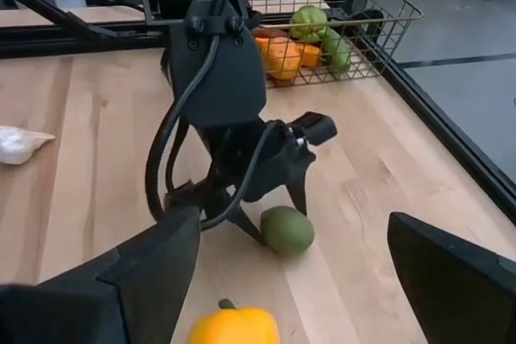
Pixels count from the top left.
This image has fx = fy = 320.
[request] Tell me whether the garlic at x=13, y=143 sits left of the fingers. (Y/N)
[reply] Y
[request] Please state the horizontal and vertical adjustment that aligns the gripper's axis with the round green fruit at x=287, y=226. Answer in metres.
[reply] right by 0.007 metres / down by 0.116 metres
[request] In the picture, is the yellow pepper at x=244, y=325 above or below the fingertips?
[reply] below
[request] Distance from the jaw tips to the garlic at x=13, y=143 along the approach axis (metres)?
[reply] 0.263 metres
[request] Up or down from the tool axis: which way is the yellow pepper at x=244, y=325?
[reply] down
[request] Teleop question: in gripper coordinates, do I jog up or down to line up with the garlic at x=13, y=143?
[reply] down
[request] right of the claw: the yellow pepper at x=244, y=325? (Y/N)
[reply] N
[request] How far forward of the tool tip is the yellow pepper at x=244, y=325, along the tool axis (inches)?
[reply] 3.3 inches
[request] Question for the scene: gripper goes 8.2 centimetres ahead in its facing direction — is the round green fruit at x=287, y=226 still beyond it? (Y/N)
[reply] Y
